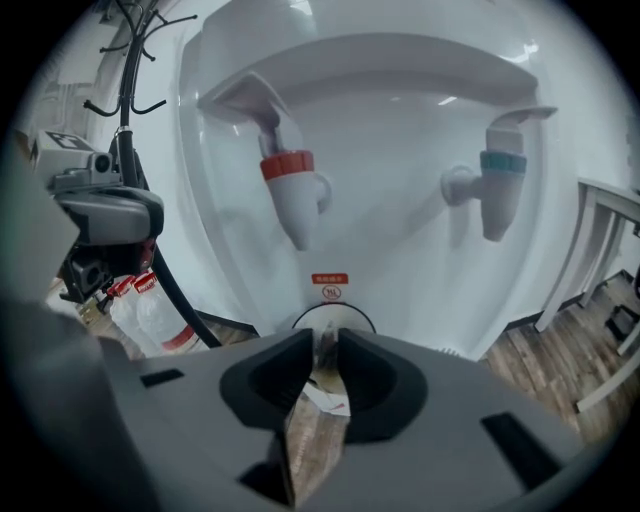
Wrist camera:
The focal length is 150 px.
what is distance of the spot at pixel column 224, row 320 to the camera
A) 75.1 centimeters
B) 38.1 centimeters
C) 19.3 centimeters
A

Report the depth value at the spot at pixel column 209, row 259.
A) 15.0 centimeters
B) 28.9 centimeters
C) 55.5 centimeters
C

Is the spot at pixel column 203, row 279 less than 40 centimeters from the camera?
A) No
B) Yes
A

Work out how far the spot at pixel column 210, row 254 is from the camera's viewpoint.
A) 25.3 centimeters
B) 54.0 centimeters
B

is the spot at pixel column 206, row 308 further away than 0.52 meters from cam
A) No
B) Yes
B

